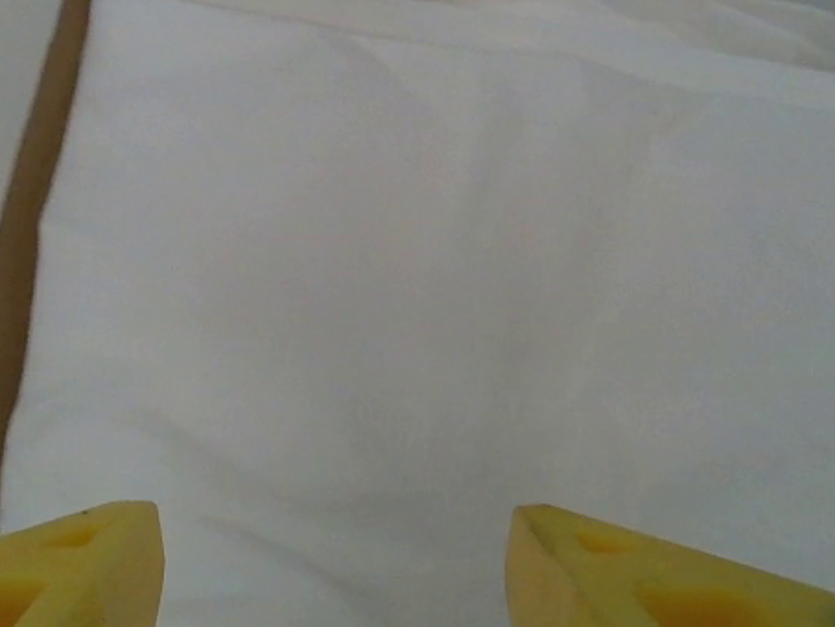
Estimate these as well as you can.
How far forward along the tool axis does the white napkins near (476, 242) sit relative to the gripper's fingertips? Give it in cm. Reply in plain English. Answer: Along the gripper's pointing direction, the white napkins near (476, 242) lie ahead of the fingertips by 5.7 centimeters.
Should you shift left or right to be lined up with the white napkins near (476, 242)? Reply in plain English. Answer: Relative to the end effector, the white napkins near (476, 242) falls on the right.
